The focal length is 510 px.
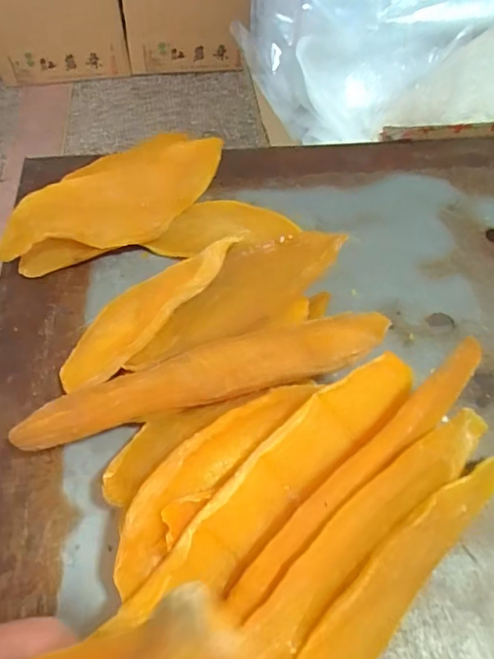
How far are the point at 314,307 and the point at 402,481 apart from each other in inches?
4.69

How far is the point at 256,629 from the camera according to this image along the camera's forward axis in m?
0.182

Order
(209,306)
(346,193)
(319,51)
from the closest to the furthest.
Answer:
(209,306)
(346,193)
(319,51)

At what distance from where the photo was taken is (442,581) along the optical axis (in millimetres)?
230

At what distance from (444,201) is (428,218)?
0.076 feet

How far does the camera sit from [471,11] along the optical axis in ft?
1.773

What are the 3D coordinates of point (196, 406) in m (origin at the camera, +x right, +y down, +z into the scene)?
(-0.025, 0.038, 0.251)

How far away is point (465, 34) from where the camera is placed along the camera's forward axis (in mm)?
491

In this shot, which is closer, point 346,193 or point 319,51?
point 346,193

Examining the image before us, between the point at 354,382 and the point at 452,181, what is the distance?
0.224m

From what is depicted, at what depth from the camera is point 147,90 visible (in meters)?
1.718

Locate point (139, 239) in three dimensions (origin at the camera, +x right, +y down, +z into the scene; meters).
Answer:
(-0.067, -0.056, 0.316)

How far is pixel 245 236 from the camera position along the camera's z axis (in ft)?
1.026

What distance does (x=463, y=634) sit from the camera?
0.219 m

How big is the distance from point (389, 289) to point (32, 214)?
21.8 centimetres

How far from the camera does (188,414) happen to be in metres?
0.256

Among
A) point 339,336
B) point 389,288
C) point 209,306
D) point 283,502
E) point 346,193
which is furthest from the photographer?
point 346,193

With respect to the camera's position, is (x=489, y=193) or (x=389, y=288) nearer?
(x=389, y=288)

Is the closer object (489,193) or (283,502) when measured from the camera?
(283,502)

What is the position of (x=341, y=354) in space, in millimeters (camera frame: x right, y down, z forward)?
(47, 12, 255)

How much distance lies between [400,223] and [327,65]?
0.857 ft

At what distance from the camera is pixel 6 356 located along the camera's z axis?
28.1 cm

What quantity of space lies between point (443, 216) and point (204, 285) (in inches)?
7.19
